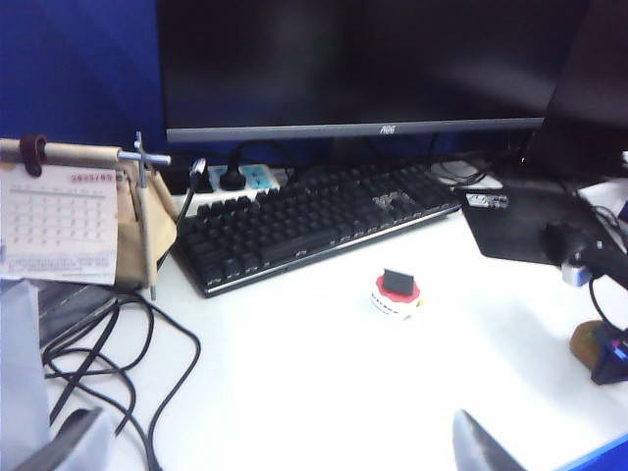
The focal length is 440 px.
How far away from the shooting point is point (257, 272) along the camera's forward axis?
537mm

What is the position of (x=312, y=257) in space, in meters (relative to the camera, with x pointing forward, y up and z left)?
(0.579, -0.027, 0.013)

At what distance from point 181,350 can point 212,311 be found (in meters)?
0.061

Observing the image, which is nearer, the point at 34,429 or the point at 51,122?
the point at 34,429

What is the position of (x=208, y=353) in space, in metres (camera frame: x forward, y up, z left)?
(0.456, -0.120, 0.116)

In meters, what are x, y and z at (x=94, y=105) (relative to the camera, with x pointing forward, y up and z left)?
(0.607, 0.178, 0.308)

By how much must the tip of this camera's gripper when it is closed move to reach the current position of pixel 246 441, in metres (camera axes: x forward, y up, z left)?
(0.293, -0.139, 0.056)

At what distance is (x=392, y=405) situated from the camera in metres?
0.434

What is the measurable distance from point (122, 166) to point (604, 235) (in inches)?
28.90

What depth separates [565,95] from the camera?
74.6cm

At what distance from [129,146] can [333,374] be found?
1.470 ft

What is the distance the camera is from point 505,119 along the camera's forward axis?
72.7 centimetres

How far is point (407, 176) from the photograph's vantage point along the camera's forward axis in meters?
0.728

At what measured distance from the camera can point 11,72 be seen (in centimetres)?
54.7

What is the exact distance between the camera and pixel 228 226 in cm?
57.2

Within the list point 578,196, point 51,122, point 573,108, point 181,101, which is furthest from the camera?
point 578,196

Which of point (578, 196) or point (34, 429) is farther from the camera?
point (578, 196)

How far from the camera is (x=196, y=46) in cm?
48.2

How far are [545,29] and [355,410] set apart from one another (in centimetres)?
59.3

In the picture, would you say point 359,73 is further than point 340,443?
Yes

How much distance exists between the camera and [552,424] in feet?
1.449

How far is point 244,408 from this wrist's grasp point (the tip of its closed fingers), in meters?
0.345

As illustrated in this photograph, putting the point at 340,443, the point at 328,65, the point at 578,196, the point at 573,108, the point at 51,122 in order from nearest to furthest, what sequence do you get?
1. the point at 340,443
2. the point at 328,65
3. the point at 51,122
4. the point at 573,108
5. the point at 578,196

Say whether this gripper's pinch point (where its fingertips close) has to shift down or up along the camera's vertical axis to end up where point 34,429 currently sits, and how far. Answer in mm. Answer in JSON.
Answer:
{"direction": "down", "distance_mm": 106}

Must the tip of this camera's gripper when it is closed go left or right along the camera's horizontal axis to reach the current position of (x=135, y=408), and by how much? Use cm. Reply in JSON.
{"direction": "left", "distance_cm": 15.6}

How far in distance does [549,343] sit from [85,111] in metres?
0.665

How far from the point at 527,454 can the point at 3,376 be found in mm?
456
